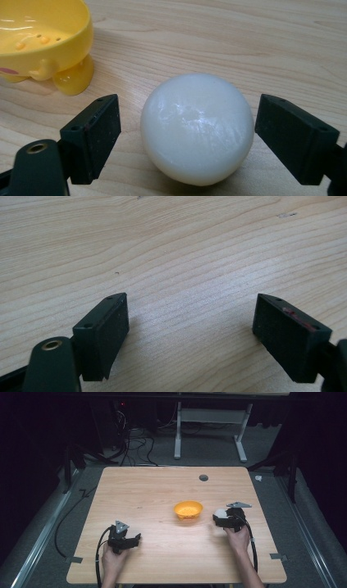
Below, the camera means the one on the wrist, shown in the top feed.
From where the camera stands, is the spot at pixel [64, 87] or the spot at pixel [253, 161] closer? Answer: The spot at pixel [253, 161].
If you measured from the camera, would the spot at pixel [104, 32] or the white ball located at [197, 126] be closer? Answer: The white ball located at [197, 126] is nearer the lens.
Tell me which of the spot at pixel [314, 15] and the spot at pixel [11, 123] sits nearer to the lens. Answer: Pretty sure it's the spot at pixel [11, 123].
